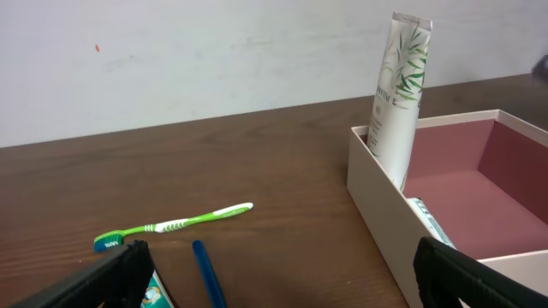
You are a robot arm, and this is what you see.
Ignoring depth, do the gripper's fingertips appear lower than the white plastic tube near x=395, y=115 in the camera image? yes
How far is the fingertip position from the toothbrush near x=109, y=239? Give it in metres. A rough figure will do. 0.30
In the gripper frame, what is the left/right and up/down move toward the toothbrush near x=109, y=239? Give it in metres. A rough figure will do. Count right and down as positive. -0.19, 0.15
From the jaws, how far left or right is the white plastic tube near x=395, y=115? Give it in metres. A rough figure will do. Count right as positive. 0.11
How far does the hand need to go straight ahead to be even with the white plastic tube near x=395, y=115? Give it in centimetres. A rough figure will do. 18
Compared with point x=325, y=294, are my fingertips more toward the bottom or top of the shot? top
